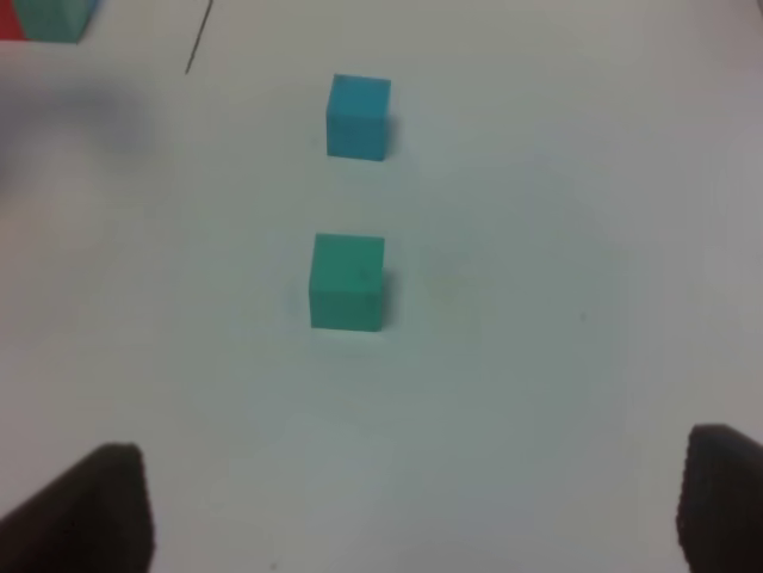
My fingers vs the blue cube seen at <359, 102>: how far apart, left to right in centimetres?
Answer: Left: 0.7 centimeters.
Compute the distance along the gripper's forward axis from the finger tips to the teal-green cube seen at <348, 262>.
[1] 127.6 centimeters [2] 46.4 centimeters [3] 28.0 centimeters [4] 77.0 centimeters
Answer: [3] 28.0 centimeters
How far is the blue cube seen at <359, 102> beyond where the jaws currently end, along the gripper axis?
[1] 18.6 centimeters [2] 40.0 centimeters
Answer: [2] 40.0 centimeters
